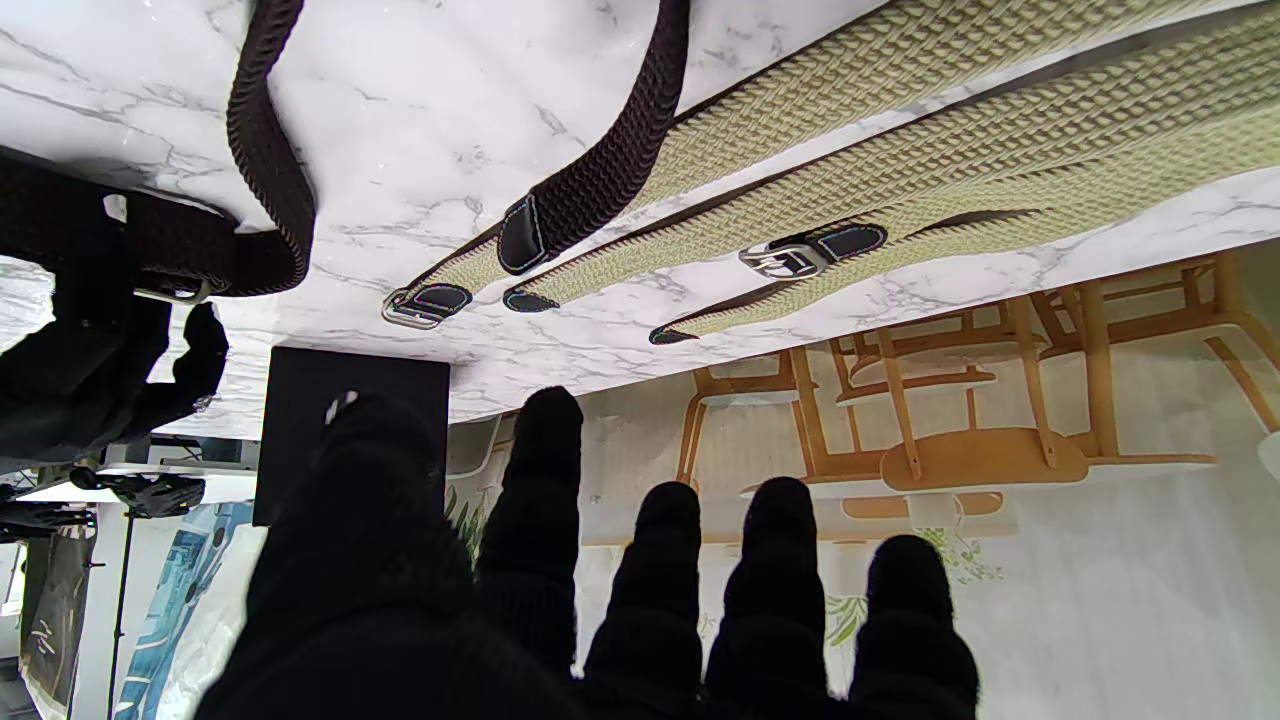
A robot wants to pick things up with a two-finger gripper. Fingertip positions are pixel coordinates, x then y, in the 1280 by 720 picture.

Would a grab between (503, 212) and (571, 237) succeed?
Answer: Yes

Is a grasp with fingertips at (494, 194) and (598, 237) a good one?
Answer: Yes

